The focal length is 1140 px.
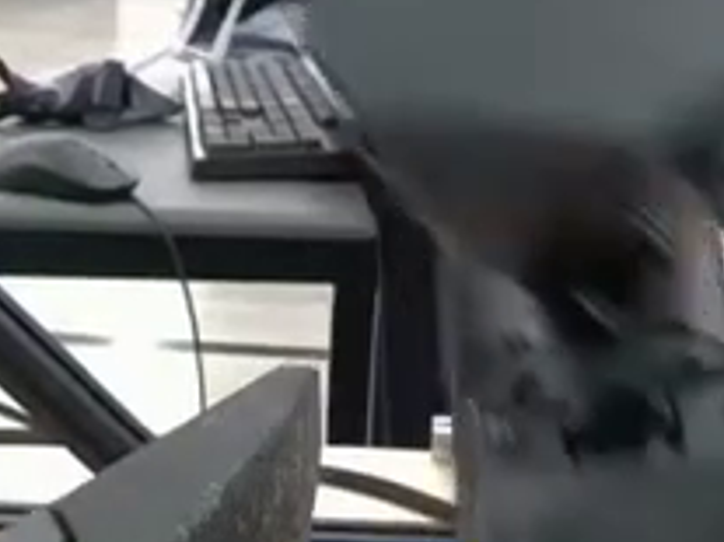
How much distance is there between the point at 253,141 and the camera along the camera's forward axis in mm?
948

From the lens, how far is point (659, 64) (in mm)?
132

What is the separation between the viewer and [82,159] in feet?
2.804

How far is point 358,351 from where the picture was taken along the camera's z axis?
1.021 meters

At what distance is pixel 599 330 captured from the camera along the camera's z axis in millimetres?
186

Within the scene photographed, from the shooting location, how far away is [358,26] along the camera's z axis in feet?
0.459

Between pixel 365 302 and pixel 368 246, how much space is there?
0.113 metres

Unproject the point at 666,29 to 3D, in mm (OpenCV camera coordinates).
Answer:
(37, -29, 133)

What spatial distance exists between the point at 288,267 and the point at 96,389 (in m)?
0.401

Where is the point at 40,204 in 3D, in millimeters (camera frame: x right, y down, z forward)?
(-227, -49, 839)

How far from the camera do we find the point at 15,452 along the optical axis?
0.612 m

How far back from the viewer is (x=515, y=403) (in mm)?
186

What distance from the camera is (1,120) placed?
1044 millimetres

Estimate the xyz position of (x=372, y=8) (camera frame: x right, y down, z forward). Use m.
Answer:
(0.002, -0.032, 0.140)
